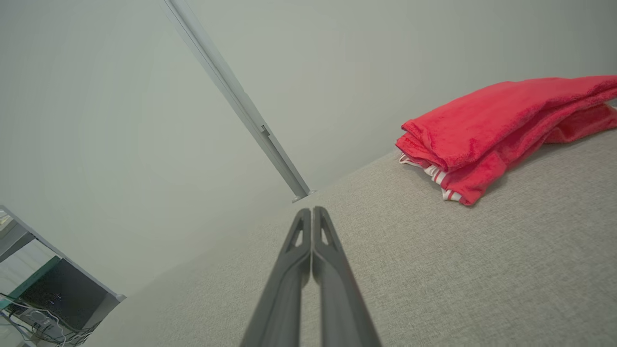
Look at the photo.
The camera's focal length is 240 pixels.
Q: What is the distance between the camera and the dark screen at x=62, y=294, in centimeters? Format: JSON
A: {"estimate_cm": 144.0}
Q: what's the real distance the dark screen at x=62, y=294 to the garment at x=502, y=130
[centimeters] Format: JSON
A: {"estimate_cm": 223.1}
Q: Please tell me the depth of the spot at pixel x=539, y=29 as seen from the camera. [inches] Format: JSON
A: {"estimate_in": 21.9}
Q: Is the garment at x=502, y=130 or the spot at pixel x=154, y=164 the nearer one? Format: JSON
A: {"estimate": "garment at x=502, y=130"}
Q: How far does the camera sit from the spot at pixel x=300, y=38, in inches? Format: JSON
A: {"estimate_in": 23.4}
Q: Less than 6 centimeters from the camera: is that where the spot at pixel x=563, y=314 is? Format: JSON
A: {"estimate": false}
